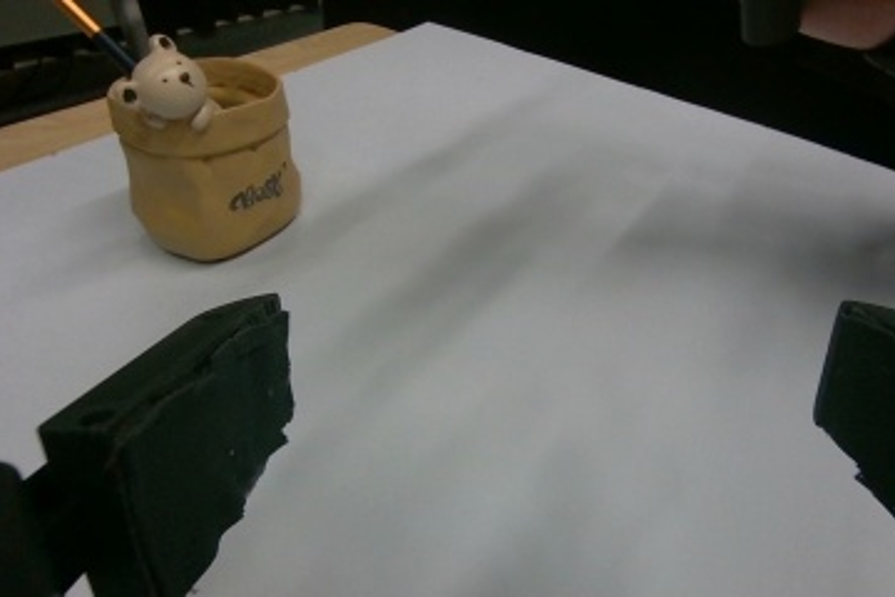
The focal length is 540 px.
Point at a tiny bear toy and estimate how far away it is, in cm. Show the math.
Position in the image: (162, 90)
Endpoints: (146, 122), (194, 62)
Span in pixels = sqrt((194 - 146)**2 + (122 - 62)**2) = 77 px
Real span ~ 3.3 cm
Depth = focal length * real span / span in pixels = 540 * 3.3 / 77 = 23.1 cm
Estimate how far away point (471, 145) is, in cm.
41.0
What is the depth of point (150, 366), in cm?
6.7
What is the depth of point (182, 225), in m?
0.264
